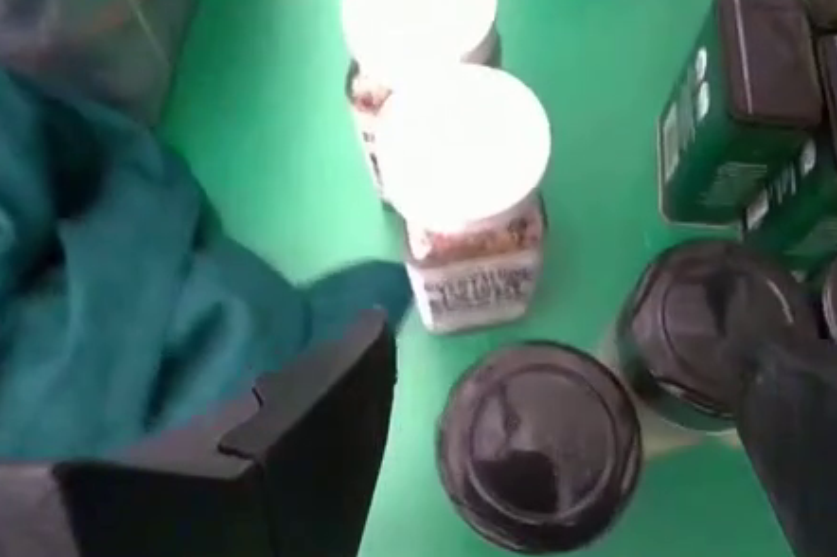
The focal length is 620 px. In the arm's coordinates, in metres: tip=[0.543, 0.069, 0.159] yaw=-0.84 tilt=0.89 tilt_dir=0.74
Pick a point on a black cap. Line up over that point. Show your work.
Black cap: at (538, 444)
Where the gripper would land: (549, 386)
Error right in the picture ≈ -0.002 m
Error up in the picture ≈ -0.011 m
Picture right, in the arm's axes = (cos(yaw), sin(yaw)) = (cos(-0.84), sin(-0.84)) = (0.667, -0.745)
Picture up, in the arm's axes = (-sin(yaw), cos(yaw)) = (0.745, 0.667)
Move = error right × picture right + error up × picture up = -0.002 × (0.667, -0.745) + (-0.011) × (0.745, 0.667) = (-0.010, -0.006) m
Goal = tip + move = (0.543, 0.069) + (-0.010, -0.006) = (0.533, 0.063) m
Distance to move = √((-0.010)² + (-0.006)²) = 0.012 m
Already lined up (within 0.02 m)? 0.012 < 0.02, so yes
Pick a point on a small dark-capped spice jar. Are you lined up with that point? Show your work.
Small dark-capped spice jar: at (714, 302)
Where the gripper would land: (549, 386)
Error right in the picture ≈ 0.040 m
Error up in the picture ≈ 0.021 m
Picture right, in the arm's axes = (cos(yaw), sin(yaw)) = (cos(-0.84), sin(-0.84)) = (0.667, -0.745)
Picture up, in the arm's axes = (-sin(yaw), cos(yaw)) = (0.745, 0.667)
Move = error right × picture right + error up × picture up = 0.040 × (0.667, -0.745) + 0.021 × (0.745, 0.667) = (0.042, -0.016) m
Goal = tip + move = (0.543, 0.069) + (0.042, -0.016) = (0.585, 0.053) m
Distance to move = √(0.042² + (-0.016)²) = 0.045 m
Lined up (within 0.02 m)? 0.045 ≥ 0.02, so no
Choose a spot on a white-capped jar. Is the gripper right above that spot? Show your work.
White-capped jar: at (463, 139)
Where the gripper would land: (549, 386)
Error right in the picture ≈ -0.019 m
Error up in the picture ≈ 0.061 m
Picture right, in the arm's axes = (cos(yaw), sin(yaw)) = (cos(-0.84), sin(-0.84)) = (0.667, -0.745)
Picture up, in the arm's axes = (-sin(yaw), cos(yaw)) = (0.745, 0.667)
Move = error right × picture right + error up × picture up = -0.019 × (0.667, -0.745) + 0.061 × (0.745, 0.667) = (0.033, 0.055) m
Goal = tip + move = (0.543, 0.069) + (0.033, 0.055) = (0.576, 0.124) m
Distance to move = √(0.033² + 0.055²) = 0.064 m
Lined up (within 0.02 m)? 0.064 ≥ 0.02, so no
